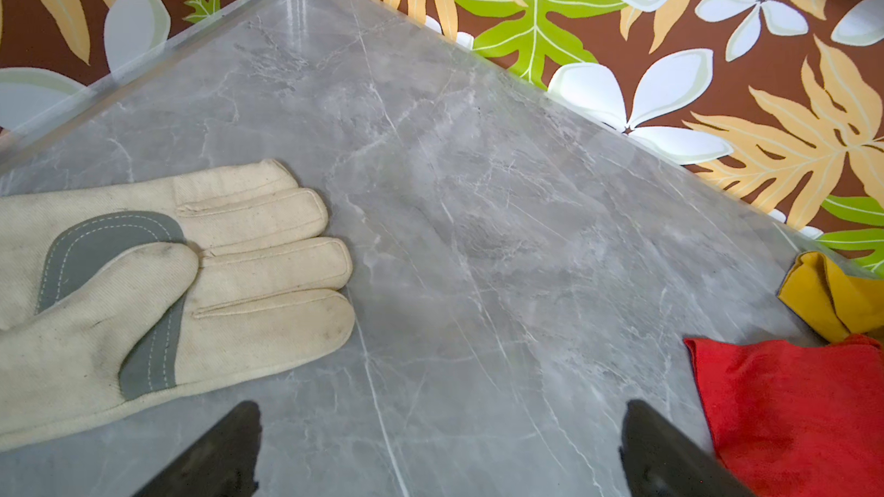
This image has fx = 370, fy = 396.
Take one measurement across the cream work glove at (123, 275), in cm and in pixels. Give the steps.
Physical size ≈ 13.2 cm
Edge pixels: (111, 186), (141, 409)
Size in the image = √((141 - 111)² + (409 - 186)²) = 225 px
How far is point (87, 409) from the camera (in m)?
0.18
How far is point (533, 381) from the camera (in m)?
0.26
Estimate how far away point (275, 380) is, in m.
0.21
